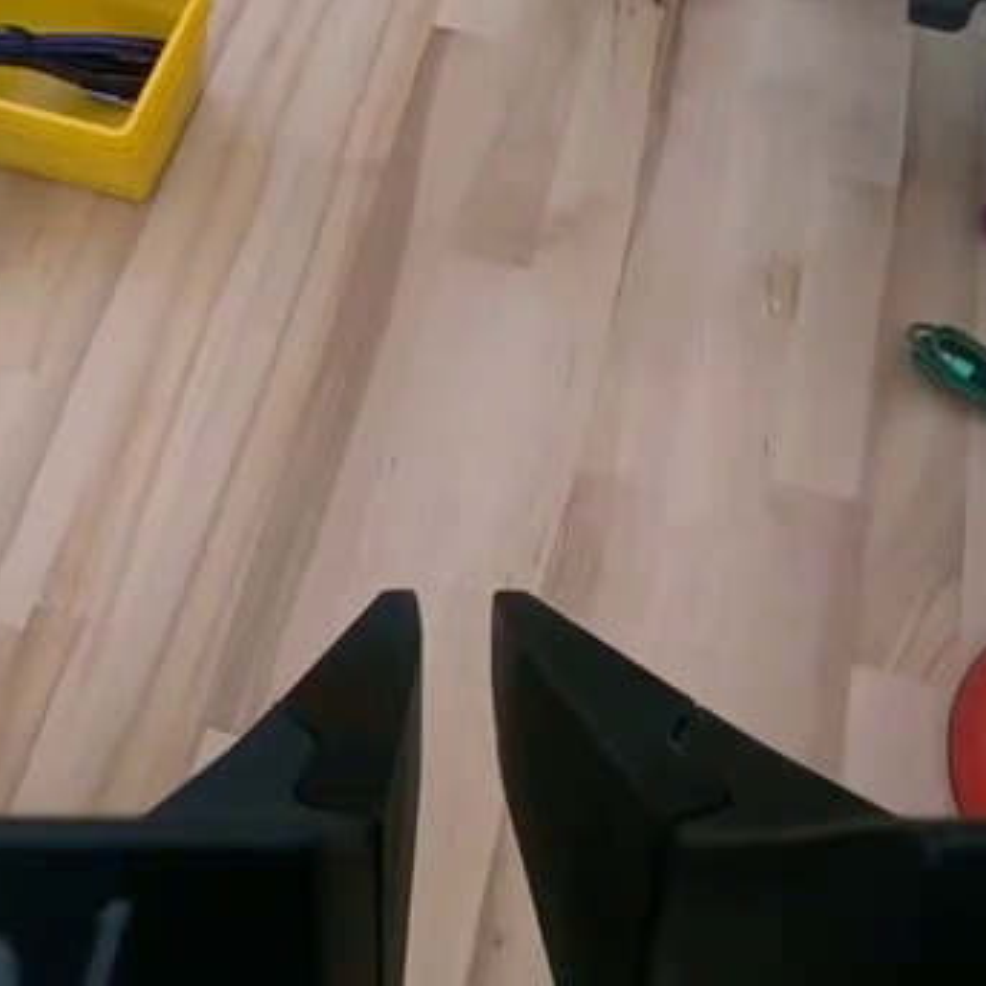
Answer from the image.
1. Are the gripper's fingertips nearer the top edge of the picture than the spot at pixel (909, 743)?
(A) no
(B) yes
B
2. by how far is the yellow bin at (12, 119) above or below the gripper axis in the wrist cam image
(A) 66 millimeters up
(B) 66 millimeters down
A
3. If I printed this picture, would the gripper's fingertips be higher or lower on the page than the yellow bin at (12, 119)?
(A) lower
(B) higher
A
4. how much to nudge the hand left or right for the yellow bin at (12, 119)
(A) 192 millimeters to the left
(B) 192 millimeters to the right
A
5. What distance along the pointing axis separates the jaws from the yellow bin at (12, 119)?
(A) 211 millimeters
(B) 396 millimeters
B
